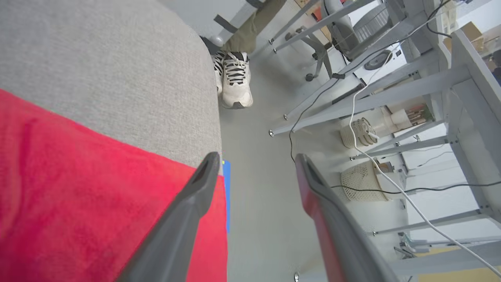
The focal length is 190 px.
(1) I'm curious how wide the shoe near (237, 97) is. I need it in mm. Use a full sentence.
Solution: The shoe near (237, 97) has a width of 100 mm.
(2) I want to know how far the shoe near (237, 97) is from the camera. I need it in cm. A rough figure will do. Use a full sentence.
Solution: The range from the camera to the shoe near (237, 97) is 68 cm.
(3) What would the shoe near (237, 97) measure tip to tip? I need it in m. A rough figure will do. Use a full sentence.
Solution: Taking its longest dimension, the shoe near (237, 97) measures about 0.20 m.
